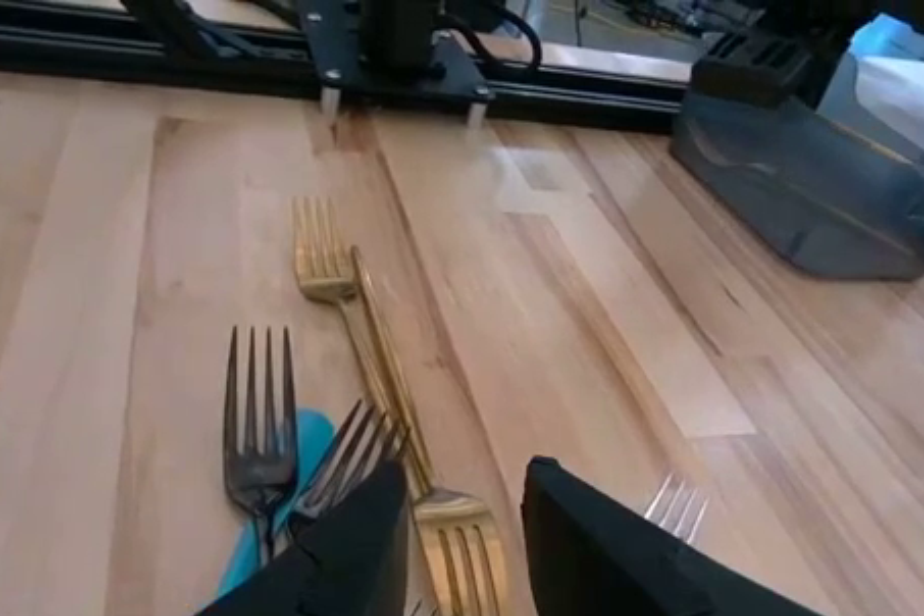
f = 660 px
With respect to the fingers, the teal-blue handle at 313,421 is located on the left.
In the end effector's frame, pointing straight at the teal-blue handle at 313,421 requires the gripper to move down.
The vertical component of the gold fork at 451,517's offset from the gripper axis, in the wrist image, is 6.7 cm down.
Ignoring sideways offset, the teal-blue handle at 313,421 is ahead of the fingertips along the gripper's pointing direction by 13.4 cm.
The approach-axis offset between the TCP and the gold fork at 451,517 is 9.3 cm.
